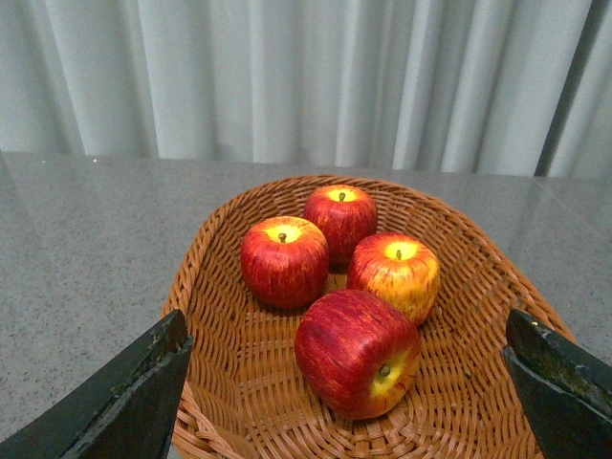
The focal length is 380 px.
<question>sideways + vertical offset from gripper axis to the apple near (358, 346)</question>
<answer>right by 0.018m, down by 0.078m</answer>
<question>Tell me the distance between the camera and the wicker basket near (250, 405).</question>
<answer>~0.233m</answer>
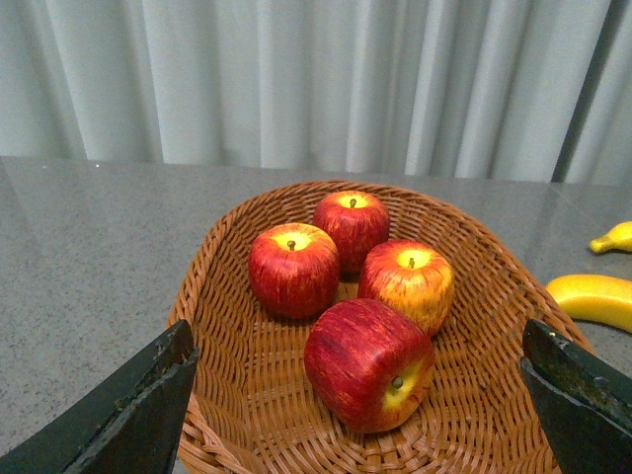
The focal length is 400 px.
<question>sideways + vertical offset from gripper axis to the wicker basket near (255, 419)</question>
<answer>left by 0.045m, down by 0.137m</answer>
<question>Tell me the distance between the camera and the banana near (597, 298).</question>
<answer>~0.326m</answer>
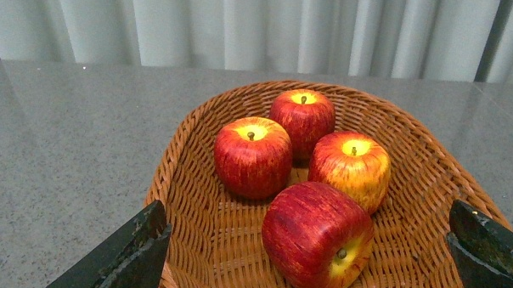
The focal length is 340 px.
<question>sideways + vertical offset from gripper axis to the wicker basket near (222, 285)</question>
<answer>left by 0.043m, down by 0.138m</answer>
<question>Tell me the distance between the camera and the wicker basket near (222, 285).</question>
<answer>~0.233m</answer>
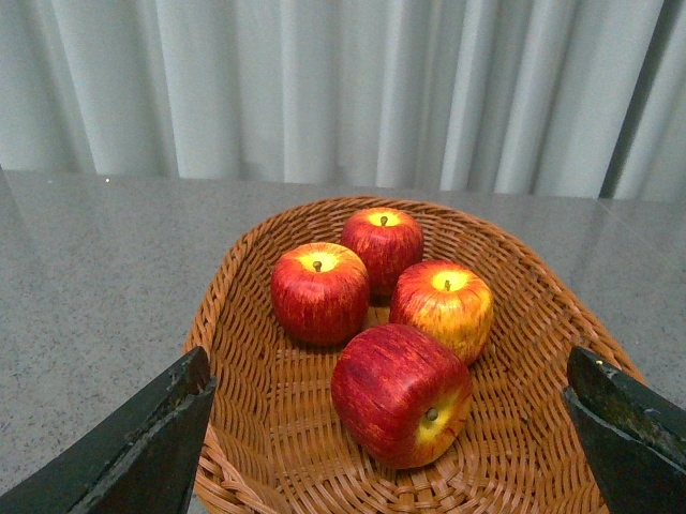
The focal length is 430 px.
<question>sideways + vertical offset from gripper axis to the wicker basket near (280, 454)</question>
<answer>left by 0.043m, down by 0.138m</answer>
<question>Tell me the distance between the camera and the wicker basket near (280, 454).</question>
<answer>~0.234m</answer>
